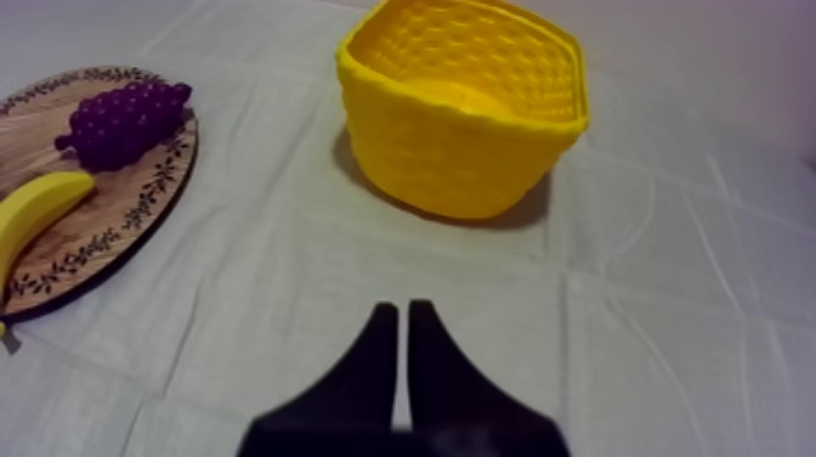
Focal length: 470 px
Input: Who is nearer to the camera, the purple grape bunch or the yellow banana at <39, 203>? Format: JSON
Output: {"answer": "yellow banana"}
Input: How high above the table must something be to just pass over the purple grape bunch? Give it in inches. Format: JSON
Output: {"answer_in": 2.0}
